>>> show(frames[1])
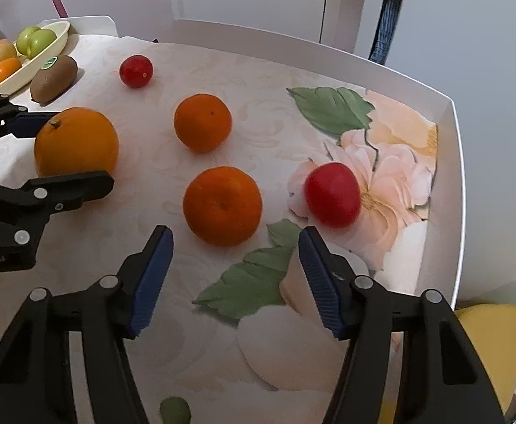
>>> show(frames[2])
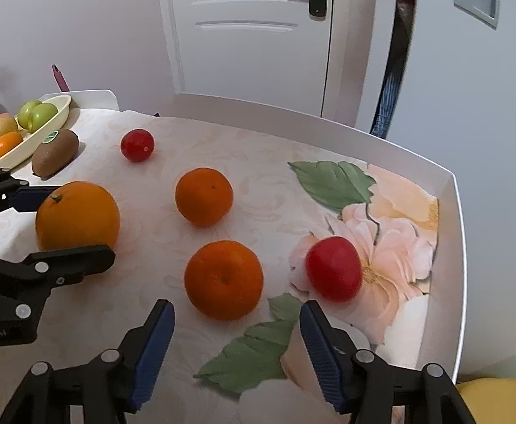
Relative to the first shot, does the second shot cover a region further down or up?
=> up
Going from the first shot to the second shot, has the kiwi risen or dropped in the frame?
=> dropped
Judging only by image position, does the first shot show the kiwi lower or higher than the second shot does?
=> higher
